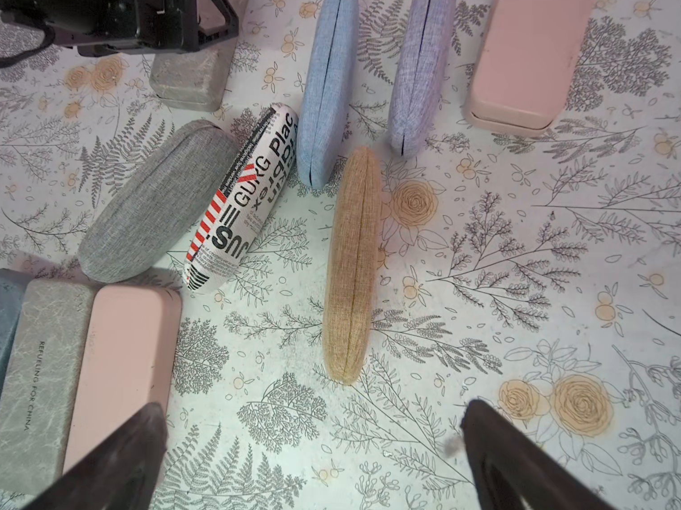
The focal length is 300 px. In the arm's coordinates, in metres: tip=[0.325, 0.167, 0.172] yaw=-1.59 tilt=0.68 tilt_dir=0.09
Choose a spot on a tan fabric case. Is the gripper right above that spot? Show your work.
Tan fabric case: pixel (353, 265)
Where the gripper would land: (329, 369)
Error right in the image ≈ 0.017 m
Error up in the image ≈ 0.063 m
Image right, in the arm's axes = (cos(yaw), sin(yaw)) = (cos(-1.59), sin(-1.59)) = (-0.019, -1.000)
Image up, in the arm's axes = (-sin(yaw), cos(yaw)) = (1.000, -0.019)
Move = error right · image right + error up · image up = 0.017 · (-0.019, -1.000) + 0.063 · (1.000, -0.019) = (0.063, -0.018) m
Target = tip + move = (0.325, 0.167) + (0.063, -0.018) = (0.388, 0.149) m
Length of the move = √(0.063² + (-0.018)²) = 0.066 m
Lined up (within 0.02 m)? 0.066 ≥ 0.02, so no
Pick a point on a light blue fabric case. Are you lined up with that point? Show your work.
Light blue fabric case: pixel (328, 79)
Where the gripper would land: (329, 369)
Error right in the image ≈ 0.000 m
Error up in the image ≈ 0.198 m
Image right, in the arm's axes = (cos(yaw), sin(yaw)) = (cos(-1.59), sin(-1.59)) = (-0.019, -1.000)
Image up, in the arm's axes = (-sin(yaw), cos(yaw)) = (1.000, -0.019)
Move = error right · image right + error up · image up = 0.000 · (-0.019, -1.000) + 0.198 · (1.000, -0.019) = (0.198, -0.004) m
Target = tip + move = (0.325, 0.167) + (0.198, -0.004) = (0.523, 0.163) m
Length of the move = √(0.198² + (-0.004)²) = 0.198 m
Lined up (within 0.02 m)? 0.198 ≥ 0.02, so no
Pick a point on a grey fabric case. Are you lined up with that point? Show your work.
Grey fabric case: pixel (158, 200)
Where the gripper would land: (329, 369)
Error right in the image ≈ -0.142 m
Error up in the image ≈ 0.120 m
Image right, in the arm's axes = (cos(yaw), sin(yaw)) = (cos(-1.59), sin(-1.59)) = (-0.019, -1.000)
Image up, in the arm's axes = (-sin(yaw), cos(yaw)) = (1.000, -0.019)
Move = error right · image right + error up · image up = -0.142 · (-0.019, -1.000) + 0.120 · (1.000, -0.019) = (0.123, 0.140) m
Target = tip + move = (0.325, 0.167) + (0.123, 0.140) = (0.448, 0.307) m
Length of the move = √(0.123² + 0.140²) = 0.186 m
Lined up (within 0.02 m)? 0.186 ≥ 0.02, so no
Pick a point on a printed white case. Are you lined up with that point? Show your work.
Printed white case: pixel (241, 196)
Where the gripper would land: (329, 369)
Error right in the image ≈ -0.068 m
Error up in the image ≈ 0.119 m
Image right, in the arm's axes = (cos(yaw), sin(yaw)) = (cos(-1.59), sin(-1.59)) = (-0.019, -1.000)
Image up, in the arm's axes = (-sin(yaw), cos(yaw)) = (1.000, -0.019)
Move = error right · image right + error up · image up = -0.068 · (-0.019, -1.000) + 0.119 · (1.000, -0.019) = (0.120, 0.066) m
Target = tip + move = (0.325, 0.167) + (0.120, 0.066) = (0.445, 0.233) m
Length of the move = √(0.120² + 0.066²) = 0.137 m
Lined up (within 0.02 m)? 0.137 ≥ 0.02, so no
